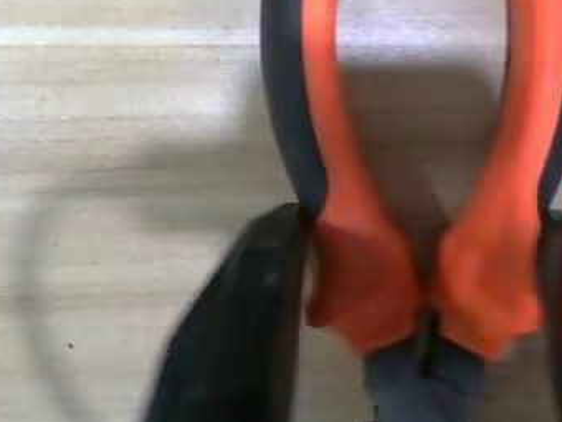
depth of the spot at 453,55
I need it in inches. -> 5.2in.
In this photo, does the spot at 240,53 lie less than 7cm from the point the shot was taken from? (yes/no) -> No.
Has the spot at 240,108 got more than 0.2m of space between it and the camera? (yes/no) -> No.
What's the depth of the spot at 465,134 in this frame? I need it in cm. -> 13.5cm.
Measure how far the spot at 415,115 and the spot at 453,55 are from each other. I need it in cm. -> 1.4cm.
